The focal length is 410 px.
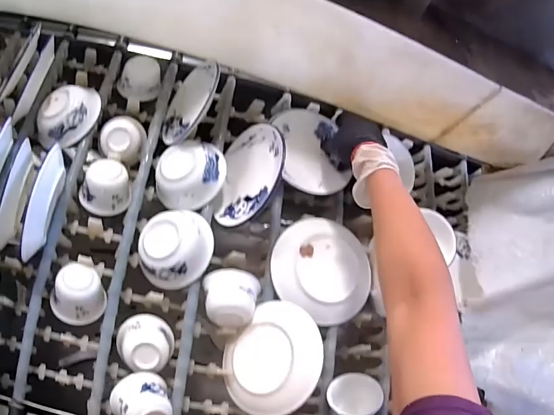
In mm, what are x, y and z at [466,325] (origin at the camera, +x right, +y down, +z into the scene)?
(324, 197, 620)

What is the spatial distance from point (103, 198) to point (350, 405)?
18.01 inches

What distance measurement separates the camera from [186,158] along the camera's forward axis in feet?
1.830

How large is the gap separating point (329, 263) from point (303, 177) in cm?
13.5

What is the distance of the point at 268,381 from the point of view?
0.460 meters

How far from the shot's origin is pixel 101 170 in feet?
1.736

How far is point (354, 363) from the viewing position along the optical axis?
1.954 feet

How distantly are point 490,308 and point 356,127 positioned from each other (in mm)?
378

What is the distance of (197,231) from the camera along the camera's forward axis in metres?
0.522

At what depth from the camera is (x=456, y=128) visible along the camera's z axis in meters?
0.687

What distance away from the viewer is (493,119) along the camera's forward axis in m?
0.651

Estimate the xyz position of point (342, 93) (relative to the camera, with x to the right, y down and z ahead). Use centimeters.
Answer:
(11.0, -19.3, 66.5)

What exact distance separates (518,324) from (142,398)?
0.607 metres

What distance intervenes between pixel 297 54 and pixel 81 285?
456 millimetres

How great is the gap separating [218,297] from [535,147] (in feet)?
2.165

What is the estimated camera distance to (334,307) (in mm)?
550

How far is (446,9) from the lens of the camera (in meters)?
2.256

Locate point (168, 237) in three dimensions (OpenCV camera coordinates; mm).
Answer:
(-139, 38, 508)
